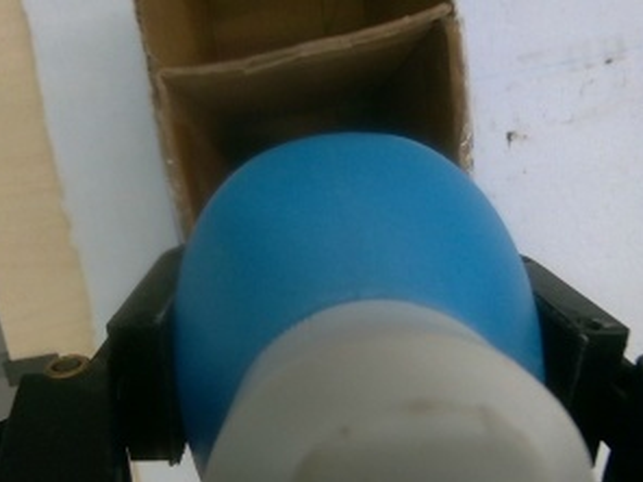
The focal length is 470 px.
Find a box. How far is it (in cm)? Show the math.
Pixel: (276, 70)
Opposite edges: (156, 117), (462, 63)
Size in pixels = √((462 - 156)² + (117 - 63)²) = 311 px
Actual size ≈ 9.9 cm
Distance from the camera = focal length × actual size / size in pixels = 470 × 9.9 / 311 = 15.0 cm
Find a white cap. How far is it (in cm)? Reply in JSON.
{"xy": [392, 424], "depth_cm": 4.8}
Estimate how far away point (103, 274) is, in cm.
33.8
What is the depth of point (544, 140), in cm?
30.7
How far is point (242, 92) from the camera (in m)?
0.183
